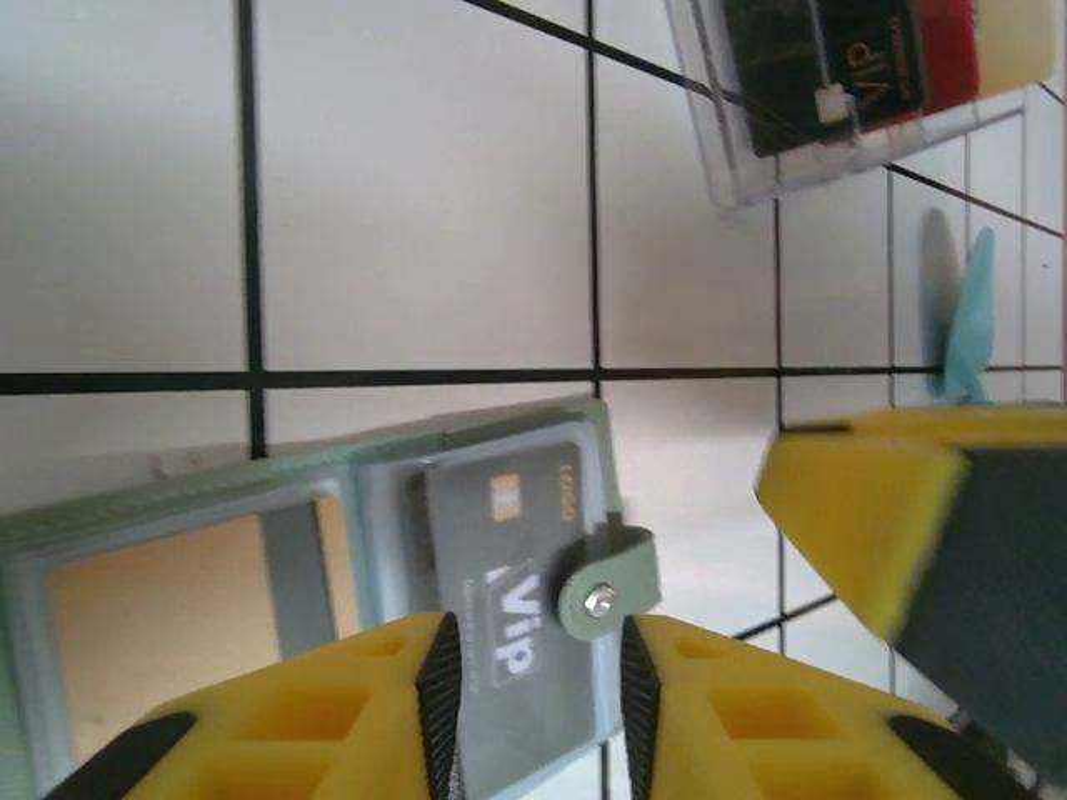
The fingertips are 7 cm off the work surface.
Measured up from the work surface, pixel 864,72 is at 4 cm.
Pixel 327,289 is 0 cm above the work surface.
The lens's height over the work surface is 15 cm.
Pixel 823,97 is 3 cm above the work surface.
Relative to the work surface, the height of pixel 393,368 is 0 cm.
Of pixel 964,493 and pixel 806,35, pixel 806,35 is lower.
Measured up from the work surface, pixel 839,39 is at 4 cm.
